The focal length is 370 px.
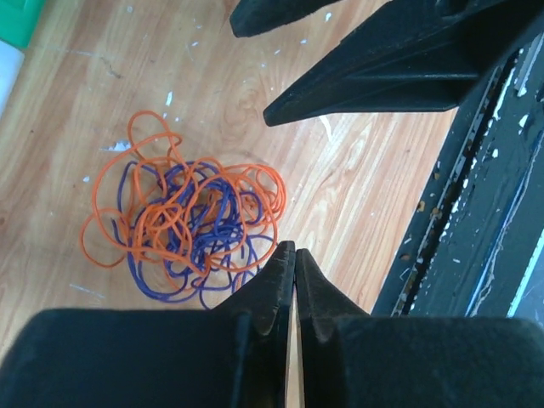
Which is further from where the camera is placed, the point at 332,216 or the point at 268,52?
the point at 332,216

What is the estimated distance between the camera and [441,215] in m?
0.322

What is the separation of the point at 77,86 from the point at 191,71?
66 mm

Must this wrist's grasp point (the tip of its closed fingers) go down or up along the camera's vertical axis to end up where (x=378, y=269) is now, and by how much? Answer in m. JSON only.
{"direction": "down", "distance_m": 0.035}

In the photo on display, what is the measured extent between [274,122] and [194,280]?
0.486 ft

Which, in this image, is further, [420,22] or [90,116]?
[90,116]

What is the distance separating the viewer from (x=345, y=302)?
8.8cm

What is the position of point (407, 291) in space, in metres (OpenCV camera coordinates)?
(0.123, 0.079, 0.323)

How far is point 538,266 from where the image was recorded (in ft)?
1.173

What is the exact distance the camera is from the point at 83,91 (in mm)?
222

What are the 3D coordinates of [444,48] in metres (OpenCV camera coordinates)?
(0.060, -0.054, 0.124)

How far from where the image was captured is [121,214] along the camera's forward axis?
23.7 centimetres

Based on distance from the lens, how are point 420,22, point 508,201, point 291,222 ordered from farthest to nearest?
point 508,201 → point 291,222 → point 420,22

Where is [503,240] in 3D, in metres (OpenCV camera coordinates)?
(0.224, 0.036, 0.338)

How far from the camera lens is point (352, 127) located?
27.6 centimetres

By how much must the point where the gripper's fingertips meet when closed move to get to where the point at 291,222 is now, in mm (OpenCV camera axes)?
(6, -6, 124)

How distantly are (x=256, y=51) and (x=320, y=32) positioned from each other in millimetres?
50

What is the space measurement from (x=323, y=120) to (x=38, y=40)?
0.589 ft

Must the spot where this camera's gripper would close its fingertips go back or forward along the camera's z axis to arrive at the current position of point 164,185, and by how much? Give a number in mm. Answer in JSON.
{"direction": "forward", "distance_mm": 80}

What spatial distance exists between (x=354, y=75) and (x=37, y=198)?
7.75 inches

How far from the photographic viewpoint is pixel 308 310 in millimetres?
81

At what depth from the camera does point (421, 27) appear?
0.101 metres

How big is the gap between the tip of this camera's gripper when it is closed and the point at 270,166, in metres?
0.123

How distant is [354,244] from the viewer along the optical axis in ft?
0.960

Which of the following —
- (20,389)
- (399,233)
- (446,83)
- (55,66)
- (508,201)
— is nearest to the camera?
(20,389)

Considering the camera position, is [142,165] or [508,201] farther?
[508,201]
